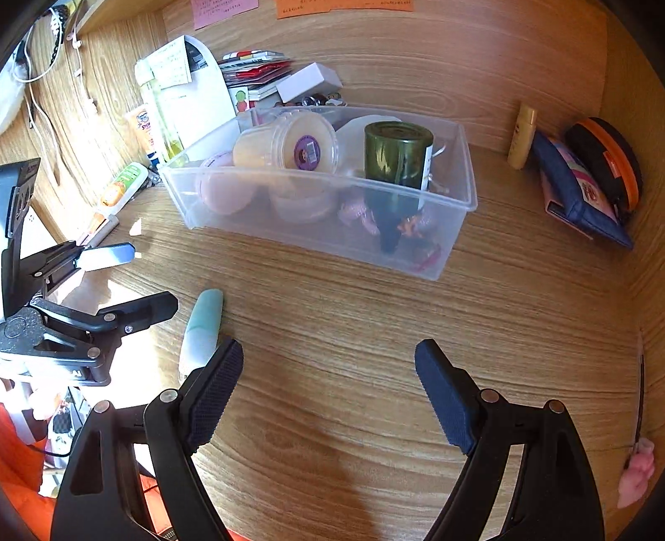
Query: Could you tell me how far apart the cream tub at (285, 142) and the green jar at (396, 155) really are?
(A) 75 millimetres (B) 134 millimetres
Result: A
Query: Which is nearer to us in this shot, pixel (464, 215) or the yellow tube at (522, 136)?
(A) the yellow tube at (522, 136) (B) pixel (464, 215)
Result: B
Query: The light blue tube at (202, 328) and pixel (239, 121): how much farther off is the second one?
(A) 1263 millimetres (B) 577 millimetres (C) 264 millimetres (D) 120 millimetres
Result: D
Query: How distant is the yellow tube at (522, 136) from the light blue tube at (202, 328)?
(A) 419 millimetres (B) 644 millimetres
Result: A
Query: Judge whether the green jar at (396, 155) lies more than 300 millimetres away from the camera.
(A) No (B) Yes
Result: A
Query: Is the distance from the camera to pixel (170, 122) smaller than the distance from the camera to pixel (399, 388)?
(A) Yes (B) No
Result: B
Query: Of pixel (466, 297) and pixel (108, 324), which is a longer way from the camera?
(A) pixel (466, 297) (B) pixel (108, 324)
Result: A
